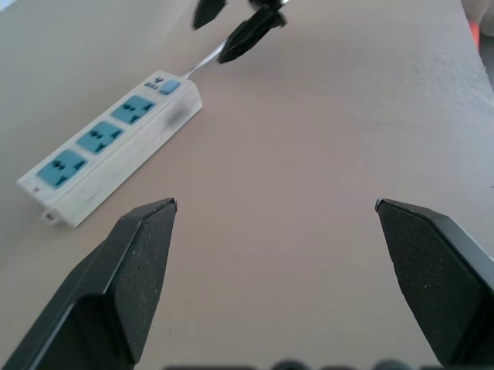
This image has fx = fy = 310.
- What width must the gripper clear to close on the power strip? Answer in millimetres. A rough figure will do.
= 63
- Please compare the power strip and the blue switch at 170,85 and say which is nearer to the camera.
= power strip
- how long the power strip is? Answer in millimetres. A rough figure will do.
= 179
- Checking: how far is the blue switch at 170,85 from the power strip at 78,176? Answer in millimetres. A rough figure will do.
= 128
